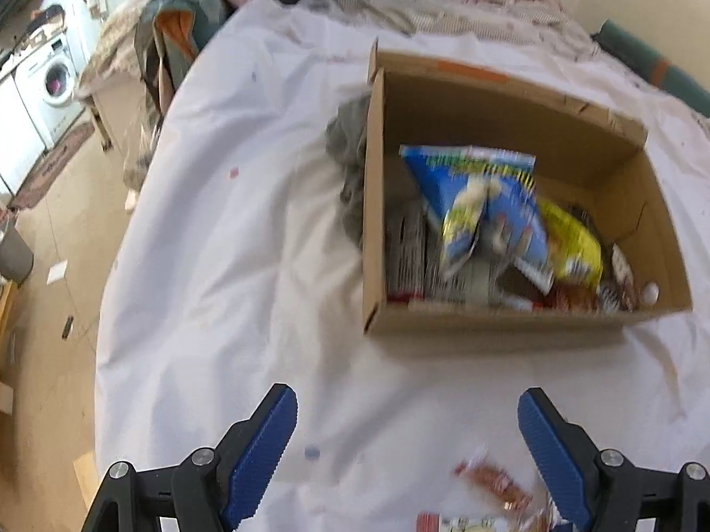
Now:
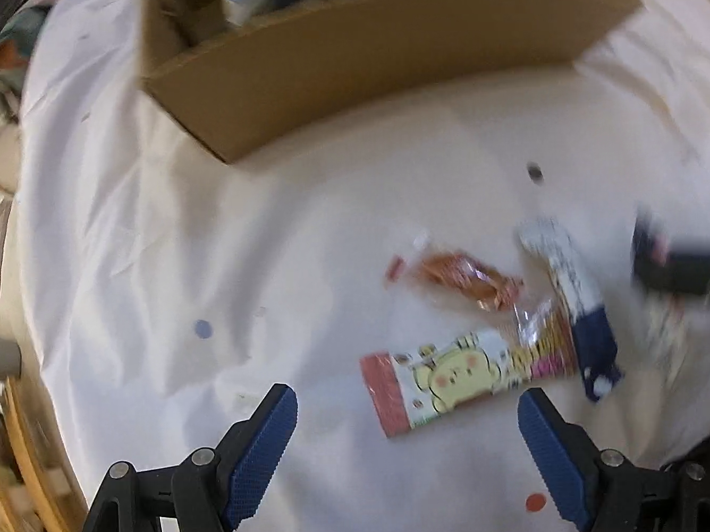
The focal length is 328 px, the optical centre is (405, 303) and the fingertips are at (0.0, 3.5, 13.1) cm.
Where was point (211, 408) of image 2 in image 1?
[293, 503]
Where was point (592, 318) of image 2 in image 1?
[563, 527]
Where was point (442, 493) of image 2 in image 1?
out of view
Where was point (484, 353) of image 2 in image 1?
out of view
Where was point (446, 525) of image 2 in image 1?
out of view
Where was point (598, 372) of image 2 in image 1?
out of view
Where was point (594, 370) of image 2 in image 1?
out of view
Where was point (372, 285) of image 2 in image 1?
[443, 472]
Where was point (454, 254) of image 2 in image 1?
[499, 470]
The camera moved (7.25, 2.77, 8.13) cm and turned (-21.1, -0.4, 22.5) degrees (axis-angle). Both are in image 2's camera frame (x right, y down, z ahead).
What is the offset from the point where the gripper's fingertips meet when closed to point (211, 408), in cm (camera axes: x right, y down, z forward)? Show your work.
Same point in image 1: (293, 503)
Lens distortion: too large to triangulate
Depth by eye ≈ 14.6 cm
Right of the camera ≈ -10.3 cm
Down from the camera ≈ 5.6 cm
Offset = (right, down, depth) - fingertips = (-10.3, 5.6, 14.6) - (0.0, 3.5, 13.1) = (-10.3, 2.1, 1.5) cm
Between the fingers? no
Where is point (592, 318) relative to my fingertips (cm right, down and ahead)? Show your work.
Same point in image 1: (563, 527)
Lens distortion: too large to triangulate
Depth by eye ≈ 13.2 cm
Right of the camera ≈ 8.5 cm
Down from the camera ≈ 0.7 cm
Offset = (right, down, depth) - fingertips = (8.5, 0.7, 13.2) - (0.0, 3.5, 13.1) = (8.5, -2.8, 0.1) cm
Between the fingers? no
